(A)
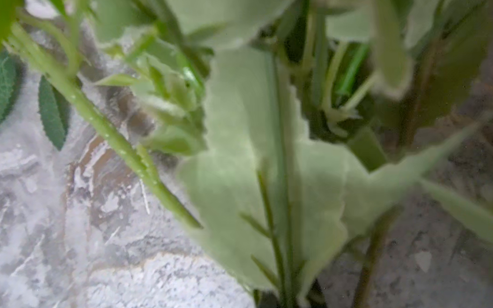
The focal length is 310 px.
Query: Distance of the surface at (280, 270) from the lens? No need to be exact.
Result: 3 inches
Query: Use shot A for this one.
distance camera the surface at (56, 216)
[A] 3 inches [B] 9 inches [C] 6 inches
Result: [C] 6 inches
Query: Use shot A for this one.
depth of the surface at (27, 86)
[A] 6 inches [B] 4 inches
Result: [A] 6 inches
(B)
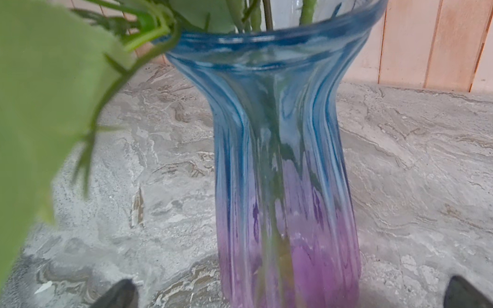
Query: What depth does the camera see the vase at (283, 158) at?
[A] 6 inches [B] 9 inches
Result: [A] 6 inches
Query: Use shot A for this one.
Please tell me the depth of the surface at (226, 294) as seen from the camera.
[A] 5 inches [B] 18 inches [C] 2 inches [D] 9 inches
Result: [A] 5 inches
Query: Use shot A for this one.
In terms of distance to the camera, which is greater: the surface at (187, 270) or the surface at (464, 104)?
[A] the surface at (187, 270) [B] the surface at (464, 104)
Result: [A] the surface at (187, 270)
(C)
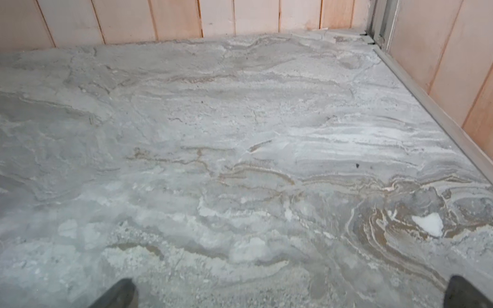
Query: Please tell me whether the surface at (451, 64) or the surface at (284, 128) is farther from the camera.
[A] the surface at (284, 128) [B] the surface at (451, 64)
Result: [B] the surface at (451, 64)
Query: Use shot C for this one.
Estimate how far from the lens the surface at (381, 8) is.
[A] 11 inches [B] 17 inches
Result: [B] 17 inches
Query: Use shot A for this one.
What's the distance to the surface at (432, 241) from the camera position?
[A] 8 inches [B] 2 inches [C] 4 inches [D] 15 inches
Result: [C] 4 inches
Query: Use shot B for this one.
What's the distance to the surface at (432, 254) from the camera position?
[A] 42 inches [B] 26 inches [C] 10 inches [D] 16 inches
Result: [C] 10 inches
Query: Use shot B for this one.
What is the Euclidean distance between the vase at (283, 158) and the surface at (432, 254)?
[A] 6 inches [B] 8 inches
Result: [B] 8 inches
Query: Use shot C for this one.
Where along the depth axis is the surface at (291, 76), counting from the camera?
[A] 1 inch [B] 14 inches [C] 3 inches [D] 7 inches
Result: [B] 14 inches
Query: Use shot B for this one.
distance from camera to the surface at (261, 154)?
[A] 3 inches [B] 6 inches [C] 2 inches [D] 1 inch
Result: [B] 6 inches
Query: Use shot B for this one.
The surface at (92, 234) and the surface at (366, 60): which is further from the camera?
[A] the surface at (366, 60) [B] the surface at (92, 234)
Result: [A] the surface at (366, 60)
